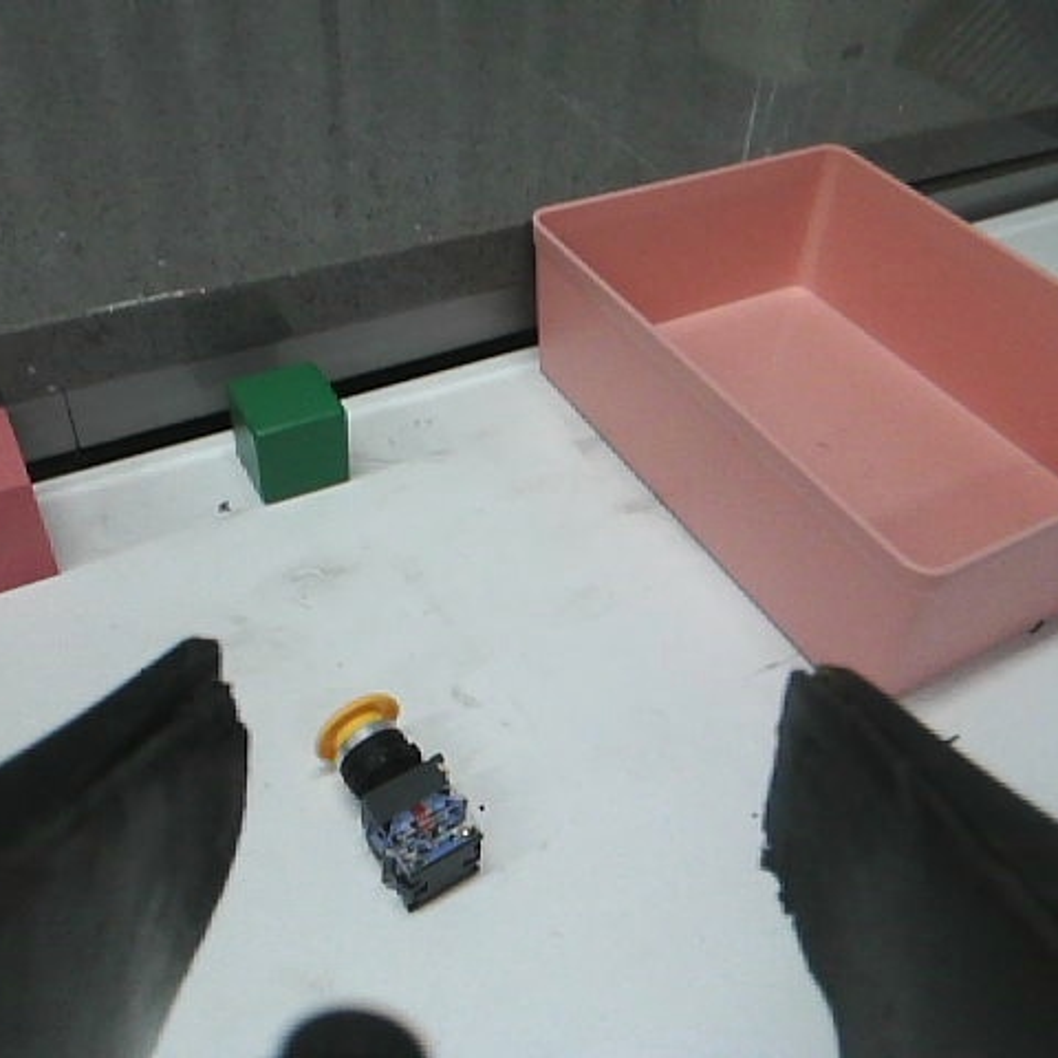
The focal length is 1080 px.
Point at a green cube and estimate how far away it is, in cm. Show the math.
Location: (287, 413)
Opposite edges: (276, 371), (305, 491)
Span in the image = √((305 - 276)² + (491 - 371)²) = 123 px
Physical span ≈ 6.5 cm
Depth = focal length · physical span / span in the image = 1080 · 6.5 / 123 = 57.1 cm
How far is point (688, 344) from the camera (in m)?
0.703
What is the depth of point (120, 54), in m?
0.761
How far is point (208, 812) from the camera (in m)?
0.102
